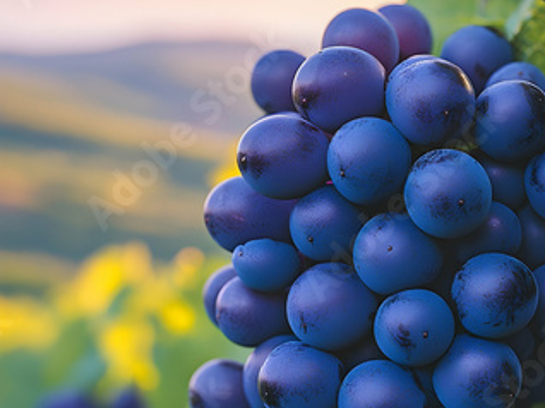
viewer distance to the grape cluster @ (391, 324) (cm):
22.1
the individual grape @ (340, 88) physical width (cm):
1.7
